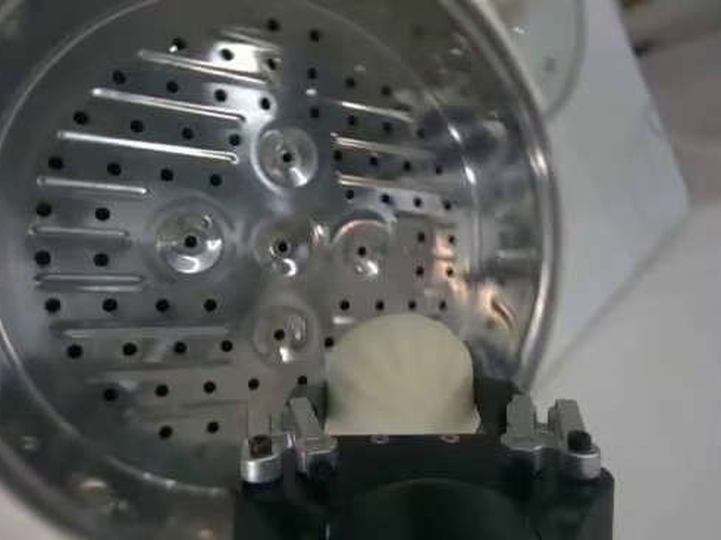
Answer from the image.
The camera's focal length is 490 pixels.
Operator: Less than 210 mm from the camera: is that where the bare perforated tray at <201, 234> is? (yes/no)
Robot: no
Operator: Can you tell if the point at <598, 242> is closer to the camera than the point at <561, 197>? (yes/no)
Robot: no
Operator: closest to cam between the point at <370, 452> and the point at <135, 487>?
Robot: The point at <370, 452> is closest.
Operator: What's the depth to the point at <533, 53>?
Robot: That's 544 mm.
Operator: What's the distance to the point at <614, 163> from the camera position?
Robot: Approximately 604 mm.
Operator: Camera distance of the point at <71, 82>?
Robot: It's roughly 235 mm from the lens.
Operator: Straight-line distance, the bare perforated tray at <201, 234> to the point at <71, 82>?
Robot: I'd say 91 mm.
